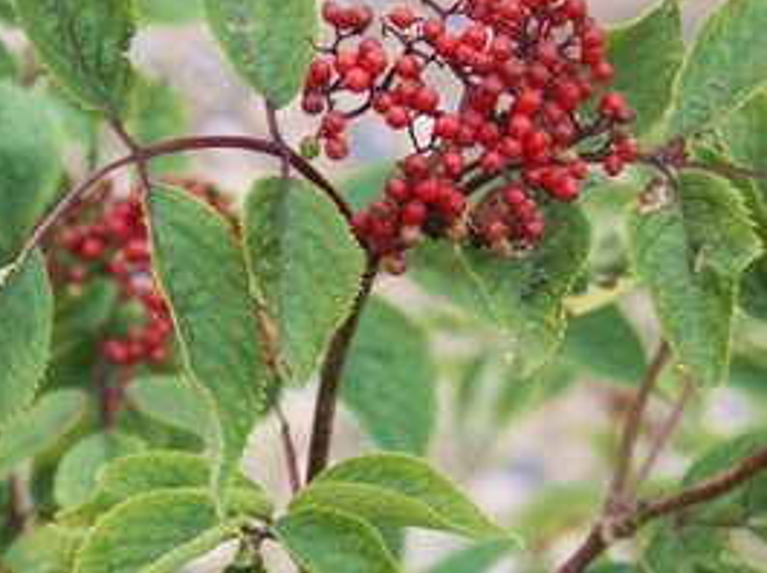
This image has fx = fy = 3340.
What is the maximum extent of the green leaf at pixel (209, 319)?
2.8 inches
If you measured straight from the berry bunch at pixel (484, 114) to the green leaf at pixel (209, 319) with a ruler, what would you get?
3.1 inches
